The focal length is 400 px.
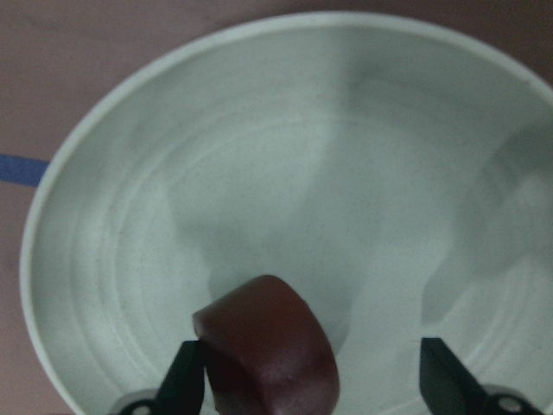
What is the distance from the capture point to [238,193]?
13.9cm

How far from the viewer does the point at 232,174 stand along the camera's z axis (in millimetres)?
136

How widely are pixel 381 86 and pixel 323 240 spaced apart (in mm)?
58

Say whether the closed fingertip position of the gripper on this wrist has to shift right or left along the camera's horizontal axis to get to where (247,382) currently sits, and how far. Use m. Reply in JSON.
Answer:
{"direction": "left", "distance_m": 0.022}

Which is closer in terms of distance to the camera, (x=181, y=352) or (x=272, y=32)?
(x=272, y=32)

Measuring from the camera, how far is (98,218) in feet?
0.439

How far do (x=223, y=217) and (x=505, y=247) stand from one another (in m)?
0.103

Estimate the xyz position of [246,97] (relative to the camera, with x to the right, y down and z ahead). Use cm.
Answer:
(-1.0, -3.3, 12.1)

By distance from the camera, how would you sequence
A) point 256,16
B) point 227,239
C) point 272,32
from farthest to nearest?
point 227,239 → point 256,16 → point 272,32

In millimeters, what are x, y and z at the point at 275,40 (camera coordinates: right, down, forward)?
(-1, -43, 102)

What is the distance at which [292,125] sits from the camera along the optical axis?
129 millimetres

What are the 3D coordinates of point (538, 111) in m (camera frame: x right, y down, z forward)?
(0.072, -0.026, 0.110)

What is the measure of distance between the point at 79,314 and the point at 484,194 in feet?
0.493

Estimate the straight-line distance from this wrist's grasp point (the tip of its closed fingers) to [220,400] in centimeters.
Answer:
4.0

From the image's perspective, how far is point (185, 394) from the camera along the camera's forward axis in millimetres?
119

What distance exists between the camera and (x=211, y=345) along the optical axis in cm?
12.8

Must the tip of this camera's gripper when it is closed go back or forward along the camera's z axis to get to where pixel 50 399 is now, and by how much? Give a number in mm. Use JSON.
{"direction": "forward", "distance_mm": 24}

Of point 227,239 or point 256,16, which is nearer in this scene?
point 256,16

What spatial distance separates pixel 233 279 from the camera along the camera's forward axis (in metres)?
0.153

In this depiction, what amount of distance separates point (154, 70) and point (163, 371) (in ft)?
0.411

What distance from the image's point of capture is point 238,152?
0.132 meters

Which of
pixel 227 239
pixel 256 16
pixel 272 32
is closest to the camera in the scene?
pixel 272 32

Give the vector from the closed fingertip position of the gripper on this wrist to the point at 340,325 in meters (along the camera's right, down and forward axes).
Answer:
(0.013, -0.010, 0.003)

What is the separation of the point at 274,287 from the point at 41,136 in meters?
0.093

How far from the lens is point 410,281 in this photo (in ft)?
0.506

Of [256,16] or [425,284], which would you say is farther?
[425,284]

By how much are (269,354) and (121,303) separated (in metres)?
0.067
